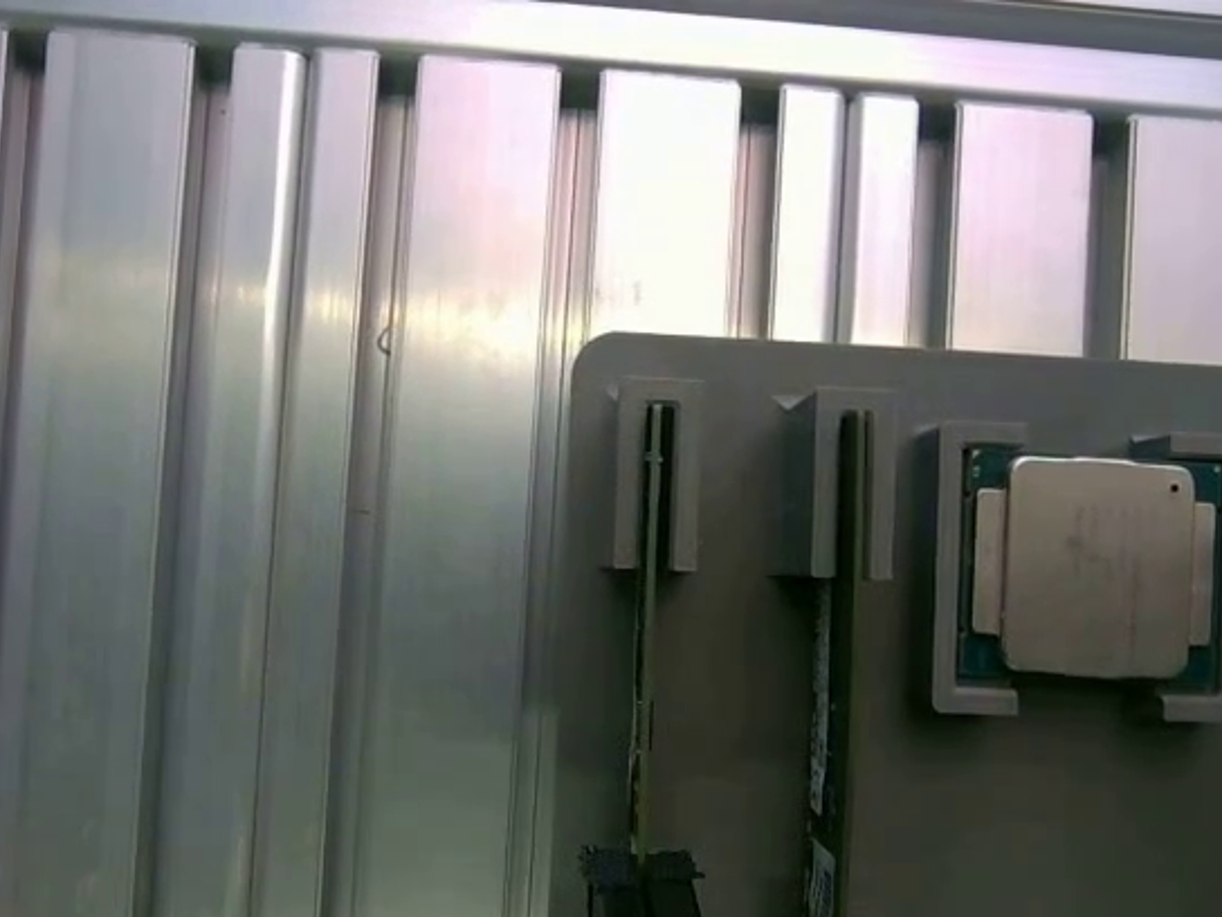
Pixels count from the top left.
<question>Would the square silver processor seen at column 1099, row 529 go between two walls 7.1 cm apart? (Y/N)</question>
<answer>Y.</answer>
